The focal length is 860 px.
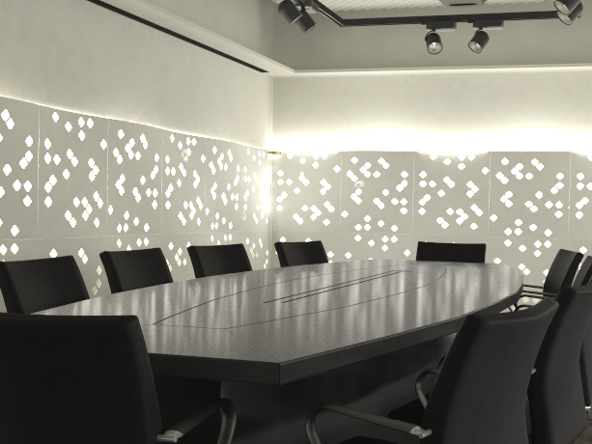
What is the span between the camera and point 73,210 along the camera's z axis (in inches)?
179

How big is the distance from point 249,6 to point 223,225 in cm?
176

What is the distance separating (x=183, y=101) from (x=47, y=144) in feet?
4.80

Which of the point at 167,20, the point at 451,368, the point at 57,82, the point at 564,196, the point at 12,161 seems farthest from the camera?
the point at 564,196

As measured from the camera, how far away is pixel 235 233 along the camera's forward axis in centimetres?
645

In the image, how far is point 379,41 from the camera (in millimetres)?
6894

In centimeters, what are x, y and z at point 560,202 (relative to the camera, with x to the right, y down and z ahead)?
(197, -15, 626)

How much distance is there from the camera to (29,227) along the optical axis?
4.24m

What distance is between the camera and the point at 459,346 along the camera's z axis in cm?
147

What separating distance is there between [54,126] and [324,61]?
10.2ft

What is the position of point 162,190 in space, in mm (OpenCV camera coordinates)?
(-823, -194, 5414)

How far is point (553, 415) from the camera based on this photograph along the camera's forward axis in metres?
2.12

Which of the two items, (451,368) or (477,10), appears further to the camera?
(477,10)

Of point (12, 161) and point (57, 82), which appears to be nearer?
point (12, 161)

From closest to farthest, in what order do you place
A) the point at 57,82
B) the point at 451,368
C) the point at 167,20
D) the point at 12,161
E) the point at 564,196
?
the point at 451,368, the point at 12,161, the point at 57,82, the point at 167,20, the point at 564,196

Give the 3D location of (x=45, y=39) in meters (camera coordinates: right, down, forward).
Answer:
(-1.24, -0.91, 4.42)

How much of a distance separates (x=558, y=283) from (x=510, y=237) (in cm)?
217

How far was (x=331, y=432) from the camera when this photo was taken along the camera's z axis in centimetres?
228

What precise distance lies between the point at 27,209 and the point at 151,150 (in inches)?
46.1

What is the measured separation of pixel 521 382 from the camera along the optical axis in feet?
5.62

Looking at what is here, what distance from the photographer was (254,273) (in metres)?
3.64

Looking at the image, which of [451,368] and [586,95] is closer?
[451,368]

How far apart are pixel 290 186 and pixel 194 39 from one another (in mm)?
1738
